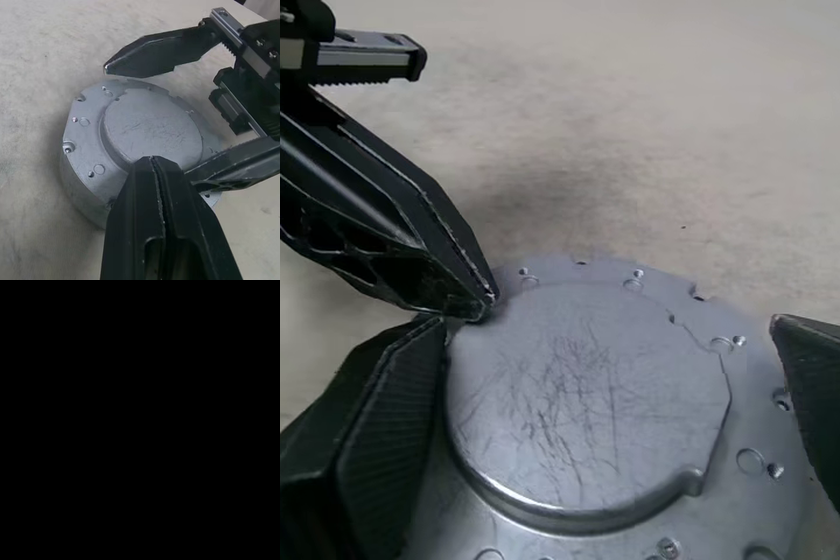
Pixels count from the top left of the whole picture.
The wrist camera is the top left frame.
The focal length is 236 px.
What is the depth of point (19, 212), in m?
0.107
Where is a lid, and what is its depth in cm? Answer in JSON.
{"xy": [149, 128], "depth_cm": 11.5}
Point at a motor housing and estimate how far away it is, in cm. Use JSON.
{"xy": [78, 190], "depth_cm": 10.1}
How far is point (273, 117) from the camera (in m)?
0.118
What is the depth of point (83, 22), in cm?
23.5
